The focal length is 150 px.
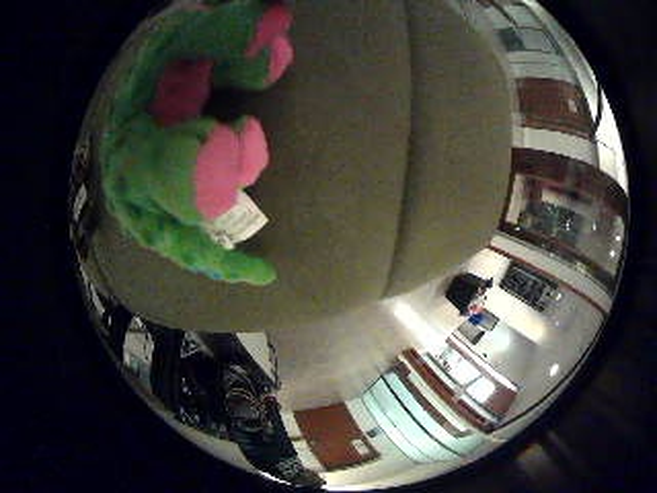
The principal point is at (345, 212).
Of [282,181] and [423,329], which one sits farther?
[423,329]

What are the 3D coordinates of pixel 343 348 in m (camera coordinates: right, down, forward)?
(-0.028, 1.152, 1.007)

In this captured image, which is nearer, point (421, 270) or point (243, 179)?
point (243, 179)

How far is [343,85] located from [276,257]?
177mm

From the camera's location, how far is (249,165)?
7.4 centimetres

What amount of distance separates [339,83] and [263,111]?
7.2cm

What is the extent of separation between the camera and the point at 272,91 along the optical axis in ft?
0.316

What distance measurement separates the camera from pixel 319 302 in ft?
0.593

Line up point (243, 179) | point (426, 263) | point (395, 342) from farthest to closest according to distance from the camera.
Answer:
point (395, 342), point (426, 263), point (243, 179)

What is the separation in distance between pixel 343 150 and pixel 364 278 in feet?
0.530

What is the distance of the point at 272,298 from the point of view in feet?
0.496

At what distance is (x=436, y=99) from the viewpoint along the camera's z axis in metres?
0.161

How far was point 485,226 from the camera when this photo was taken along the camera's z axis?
359 millimetres

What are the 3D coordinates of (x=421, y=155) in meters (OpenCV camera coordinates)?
(0.094, -0.070, 0.175)

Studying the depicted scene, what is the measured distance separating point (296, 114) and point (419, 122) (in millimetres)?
142

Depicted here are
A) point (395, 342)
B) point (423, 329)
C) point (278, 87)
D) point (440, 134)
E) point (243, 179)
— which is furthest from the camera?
point (423, 329)

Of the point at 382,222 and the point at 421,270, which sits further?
the point at 421,270

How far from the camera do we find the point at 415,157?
0.564 ft

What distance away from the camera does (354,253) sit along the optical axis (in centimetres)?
17.7

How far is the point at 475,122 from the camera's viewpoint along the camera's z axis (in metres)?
0.210

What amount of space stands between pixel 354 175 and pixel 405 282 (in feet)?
0.691

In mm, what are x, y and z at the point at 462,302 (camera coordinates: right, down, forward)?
(1212, 968, 1197)

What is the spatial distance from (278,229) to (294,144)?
0.249ft
